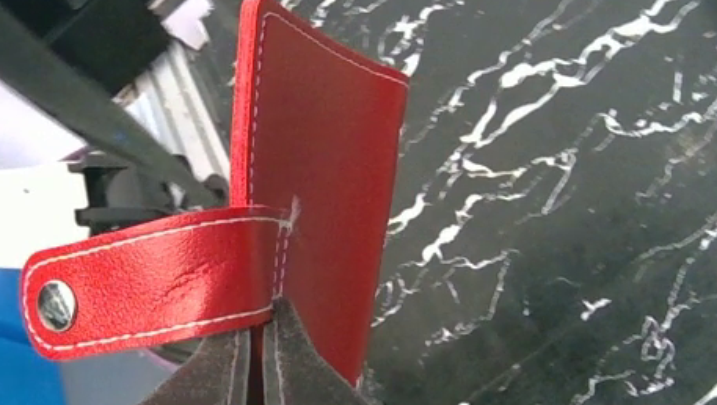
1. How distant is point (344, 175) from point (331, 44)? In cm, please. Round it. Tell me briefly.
Close to 3 cm.
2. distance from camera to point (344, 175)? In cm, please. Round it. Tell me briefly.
16 cm, roughly.
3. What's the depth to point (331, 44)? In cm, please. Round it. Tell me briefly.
Around 15 cm.
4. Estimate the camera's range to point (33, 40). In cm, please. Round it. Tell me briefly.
It's roughly 22 cm from the lens.
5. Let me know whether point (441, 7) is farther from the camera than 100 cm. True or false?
False
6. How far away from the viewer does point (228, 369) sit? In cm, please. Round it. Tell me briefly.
About 10 cm.
